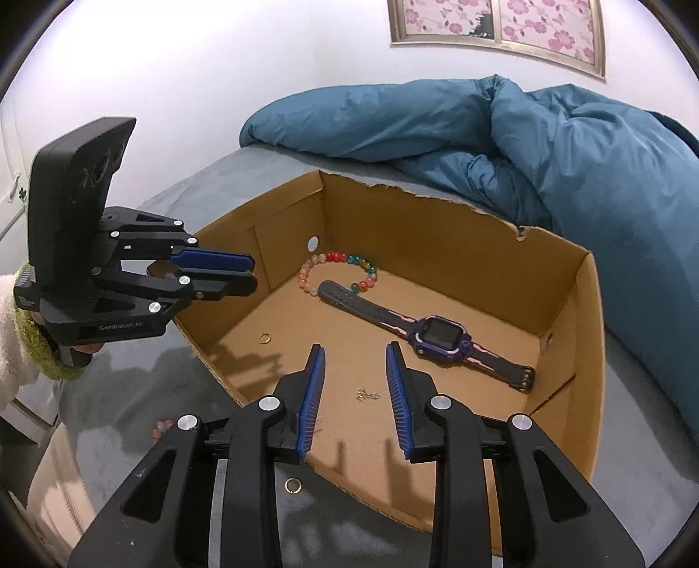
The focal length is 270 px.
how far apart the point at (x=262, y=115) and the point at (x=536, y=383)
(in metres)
0.95 m
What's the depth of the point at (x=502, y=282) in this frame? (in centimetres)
23 cm
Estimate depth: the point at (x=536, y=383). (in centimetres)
19 cm
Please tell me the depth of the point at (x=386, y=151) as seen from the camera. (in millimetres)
513 mm
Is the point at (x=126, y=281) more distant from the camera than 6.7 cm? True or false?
true
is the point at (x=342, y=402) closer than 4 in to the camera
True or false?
false
